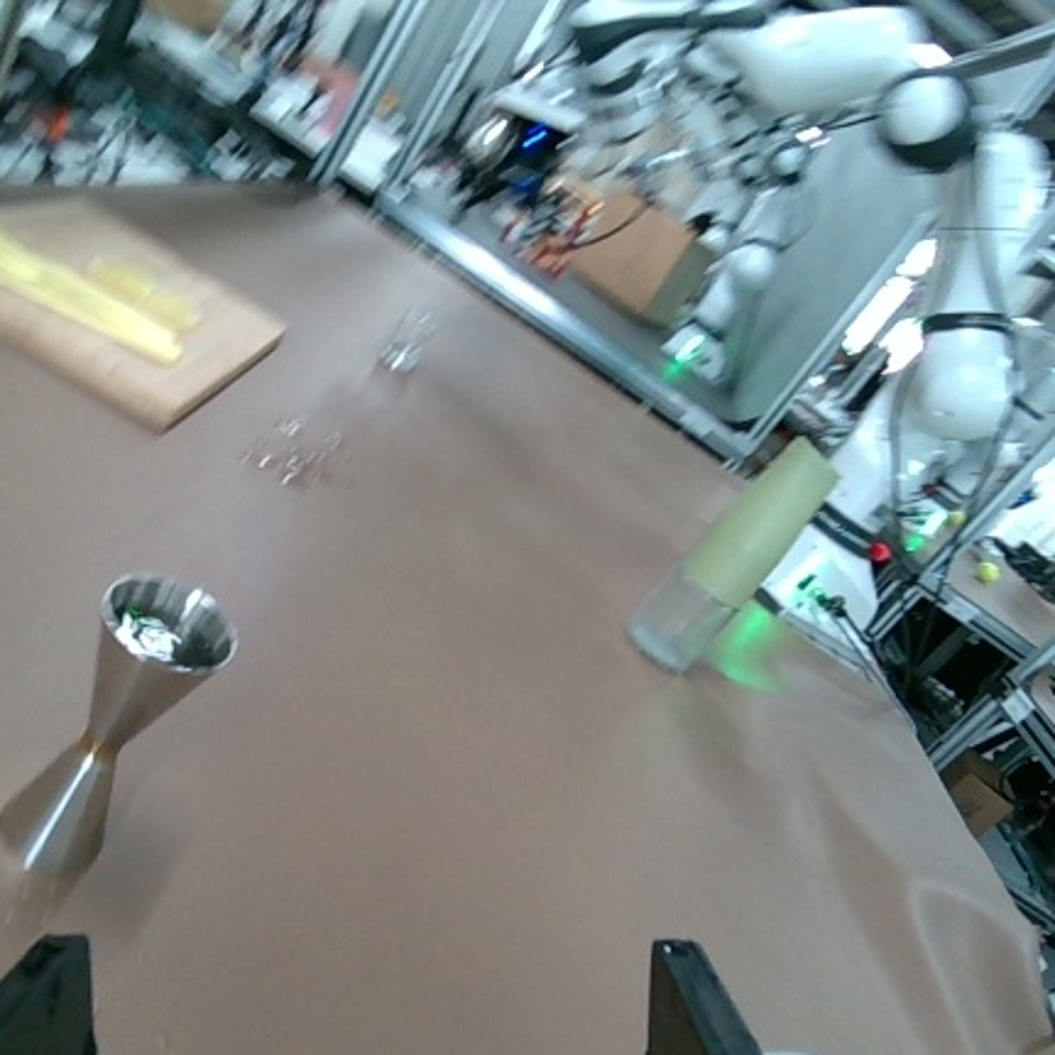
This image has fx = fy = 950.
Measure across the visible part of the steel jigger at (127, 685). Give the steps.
Real size ≈ 12.7 cm
Endpoints: (8, 859), (194, 588)
Apparent size = √((194 - 8)² + (859 - 588)²) = 329 px
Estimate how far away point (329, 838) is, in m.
0.46
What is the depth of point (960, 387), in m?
1.10
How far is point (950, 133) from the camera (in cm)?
112.0
